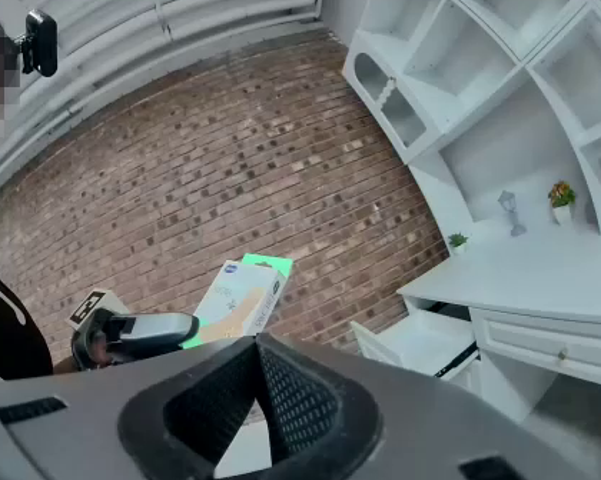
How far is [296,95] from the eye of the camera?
115.4cm

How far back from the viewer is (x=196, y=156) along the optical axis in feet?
3.342

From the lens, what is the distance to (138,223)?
928mm

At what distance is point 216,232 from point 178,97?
0.915m

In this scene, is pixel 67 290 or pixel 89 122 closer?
pixel 67 290

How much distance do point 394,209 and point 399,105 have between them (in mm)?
519

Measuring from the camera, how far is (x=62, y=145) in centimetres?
87.9

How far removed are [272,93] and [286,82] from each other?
13.6cm

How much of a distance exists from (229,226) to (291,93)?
88.2 centimetres

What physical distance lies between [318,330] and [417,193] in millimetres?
908

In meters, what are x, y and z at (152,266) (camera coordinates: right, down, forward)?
(-0.727, 0.142, 0.919)

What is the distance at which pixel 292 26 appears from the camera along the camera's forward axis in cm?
122.5

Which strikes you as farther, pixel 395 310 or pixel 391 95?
pixel 395 310

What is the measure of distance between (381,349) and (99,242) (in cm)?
140.6

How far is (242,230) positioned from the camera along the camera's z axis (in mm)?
1011

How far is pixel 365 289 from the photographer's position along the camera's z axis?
42.10 inches

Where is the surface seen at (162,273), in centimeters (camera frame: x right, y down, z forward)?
(-66.9, 17.5, 92.4)

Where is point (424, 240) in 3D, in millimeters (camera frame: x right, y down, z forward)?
(679, 9, 1152)

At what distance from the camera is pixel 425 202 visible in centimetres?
118.3

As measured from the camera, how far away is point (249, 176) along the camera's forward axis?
104.8 centimetres

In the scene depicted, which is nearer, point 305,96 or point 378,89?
point 378,89
